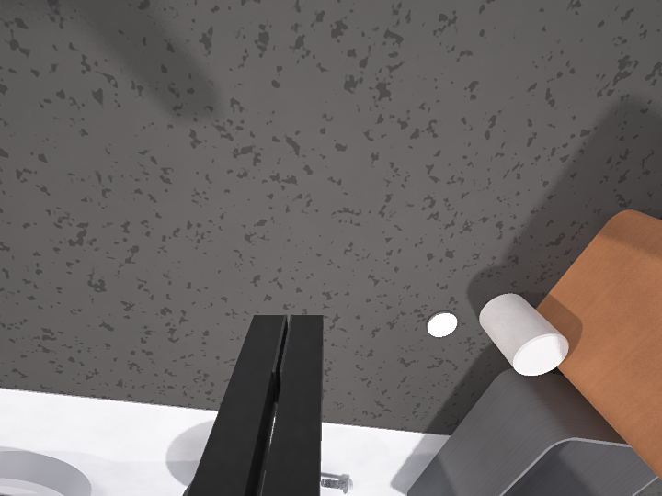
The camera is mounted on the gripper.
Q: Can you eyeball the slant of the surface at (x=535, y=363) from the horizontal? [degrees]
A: 0
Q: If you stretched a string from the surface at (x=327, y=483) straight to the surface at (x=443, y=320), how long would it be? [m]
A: 0.182
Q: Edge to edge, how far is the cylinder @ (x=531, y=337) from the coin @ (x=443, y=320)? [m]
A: 0.015
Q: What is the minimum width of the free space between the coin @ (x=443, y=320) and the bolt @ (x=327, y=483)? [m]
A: 0.165
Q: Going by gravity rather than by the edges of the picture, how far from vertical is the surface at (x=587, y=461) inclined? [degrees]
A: 0
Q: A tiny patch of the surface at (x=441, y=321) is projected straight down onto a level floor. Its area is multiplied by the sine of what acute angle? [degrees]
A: 90
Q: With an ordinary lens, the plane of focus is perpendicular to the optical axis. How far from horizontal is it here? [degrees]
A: 28
